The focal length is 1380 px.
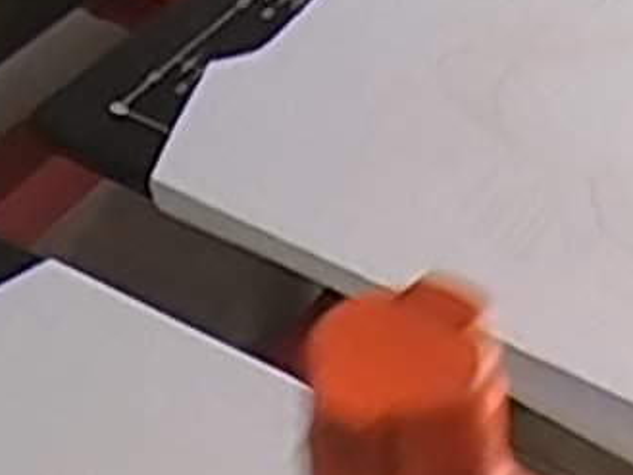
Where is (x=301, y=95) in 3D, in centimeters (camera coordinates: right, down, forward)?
(-0.9, -8.9, 86.0)

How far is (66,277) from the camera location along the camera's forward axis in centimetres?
75.1

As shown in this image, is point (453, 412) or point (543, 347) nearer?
point (453, 412)

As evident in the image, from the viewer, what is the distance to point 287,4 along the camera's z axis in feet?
3.137

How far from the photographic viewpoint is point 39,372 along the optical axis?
72.2 centimetres

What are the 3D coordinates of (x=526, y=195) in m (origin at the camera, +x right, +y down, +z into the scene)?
(0.127, -0.026, 0.830)

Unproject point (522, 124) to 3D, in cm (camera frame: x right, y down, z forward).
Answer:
(13.2, -7.3, 87.7)

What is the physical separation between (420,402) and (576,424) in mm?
343

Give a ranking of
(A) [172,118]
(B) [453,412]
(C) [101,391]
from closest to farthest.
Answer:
1. (B) [453,412]
2. (C) [101,391]
3. (A) [172,118]

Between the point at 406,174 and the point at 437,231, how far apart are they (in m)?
0.046

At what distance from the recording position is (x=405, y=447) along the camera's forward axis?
1.381ft

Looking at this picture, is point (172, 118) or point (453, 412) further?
point (172, 118)

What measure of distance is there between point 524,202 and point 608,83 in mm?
146

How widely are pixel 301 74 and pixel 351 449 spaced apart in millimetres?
478

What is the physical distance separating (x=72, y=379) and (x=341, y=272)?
0.519 ft

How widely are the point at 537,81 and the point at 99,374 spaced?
1.178ft

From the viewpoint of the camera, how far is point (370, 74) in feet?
2.886

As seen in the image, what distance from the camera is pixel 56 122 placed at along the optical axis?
84.2 cm

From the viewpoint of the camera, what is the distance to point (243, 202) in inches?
31.92

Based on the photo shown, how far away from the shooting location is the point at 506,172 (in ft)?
2.762

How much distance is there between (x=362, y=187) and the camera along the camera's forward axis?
813 millimetres

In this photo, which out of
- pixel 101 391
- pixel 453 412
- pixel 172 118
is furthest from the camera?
pixel 172 118
